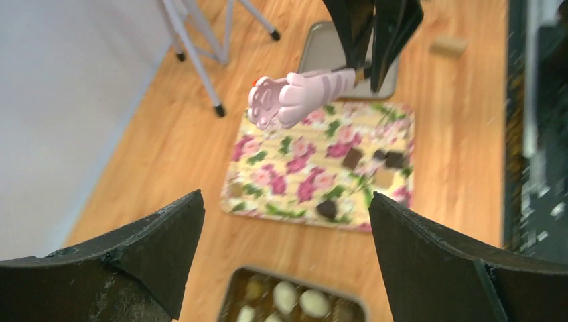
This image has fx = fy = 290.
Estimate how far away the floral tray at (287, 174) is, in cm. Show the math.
Physical size: about 29.9 cm
Edge pixels: (234, 149), (412, 171)
Size in pixels = sqrt((412 - 234)^2 + (171 - 149)^2) = 179 px
Depth = focal length * physical size / size in pixels = 290 * 29.9 / 179 = 48.4 cm
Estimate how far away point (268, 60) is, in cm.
61.0
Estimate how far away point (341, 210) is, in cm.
44.1
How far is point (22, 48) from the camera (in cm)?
44.7
